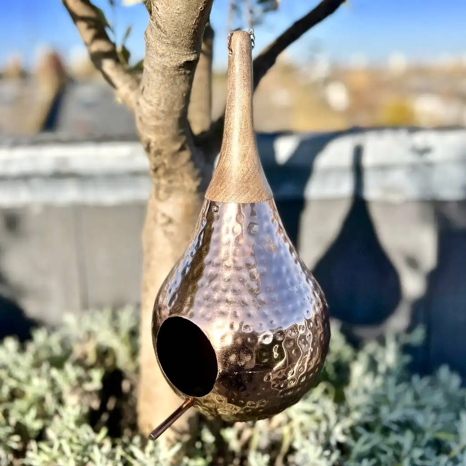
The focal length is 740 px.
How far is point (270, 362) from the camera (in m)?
0.537
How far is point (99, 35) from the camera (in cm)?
65.5
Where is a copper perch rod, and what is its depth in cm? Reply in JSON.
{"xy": [171, 419], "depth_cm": 55.5}
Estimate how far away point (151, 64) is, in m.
0.566
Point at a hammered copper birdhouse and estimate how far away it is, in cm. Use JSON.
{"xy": [240, 288], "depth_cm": 53.7}
